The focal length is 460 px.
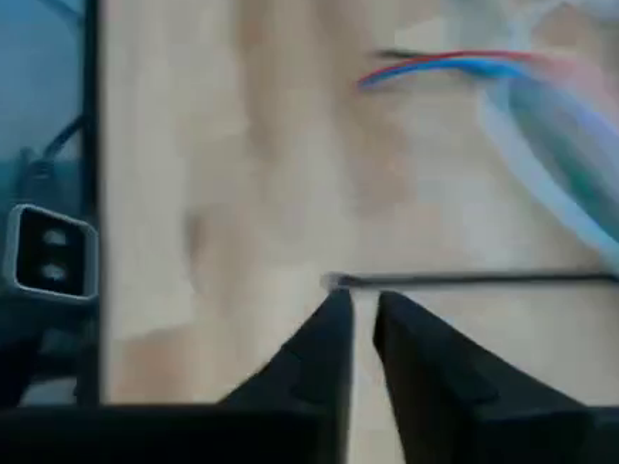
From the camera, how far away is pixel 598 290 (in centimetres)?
16.0

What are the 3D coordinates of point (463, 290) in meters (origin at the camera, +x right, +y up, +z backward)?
(0.061, -0.023, -0.179)

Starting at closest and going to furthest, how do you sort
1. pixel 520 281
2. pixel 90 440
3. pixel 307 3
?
pixel 90 440, pixel 520 281, pixel 307 3

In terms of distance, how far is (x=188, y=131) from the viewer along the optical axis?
0.867 ft

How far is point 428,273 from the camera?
18.6cm

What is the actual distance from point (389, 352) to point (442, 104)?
0.478ft

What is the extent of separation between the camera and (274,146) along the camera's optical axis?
0.237 m

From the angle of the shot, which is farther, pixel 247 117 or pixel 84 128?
pixel 84 128

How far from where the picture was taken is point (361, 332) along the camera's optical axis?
0.622 feet

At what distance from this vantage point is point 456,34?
0.215 meters

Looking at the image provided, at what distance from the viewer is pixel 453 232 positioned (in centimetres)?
18.7

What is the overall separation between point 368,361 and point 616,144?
0.129m

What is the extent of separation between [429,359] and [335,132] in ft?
0.553

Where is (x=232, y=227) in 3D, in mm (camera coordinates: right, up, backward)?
(-38, 2, -231)

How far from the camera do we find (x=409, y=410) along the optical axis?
0.082 m

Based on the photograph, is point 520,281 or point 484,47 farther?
point 484,47

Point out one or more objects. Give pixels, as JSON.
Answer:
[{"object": "zip tie", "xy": [483, 277]}]

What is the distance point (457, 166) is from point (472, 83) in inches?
1.62
